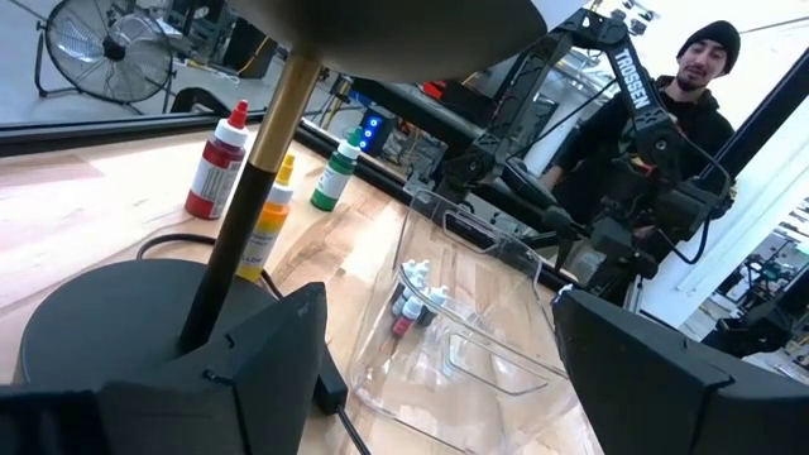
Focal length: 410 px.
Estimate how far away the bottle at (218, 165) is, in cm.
41.3
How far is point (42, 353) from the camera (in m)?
0.20
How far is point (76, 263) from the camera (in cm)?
29.1
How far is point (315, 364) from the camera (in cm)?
9.6
